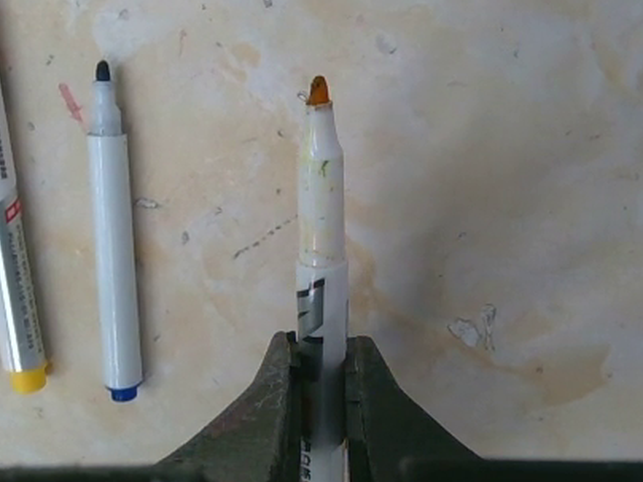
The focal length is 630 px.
Point (x=139, y=287) lies at roughly 16.7 centimetres from the camera.
In camera coordinates, point (x=589, y=207) has a depth of 13.7 centimetres.
Point (x=86, y=107) is more remote from the camera than point (x=565, y=3) by 3.0 centimetres.
Point (x=86, y=107) and point (x=589, y=207) sit about 12.2 centimetres from each other.
The segment joining point (x=397, y=307) and point (x=199, y=32) has a length of 8.0 centimetres.
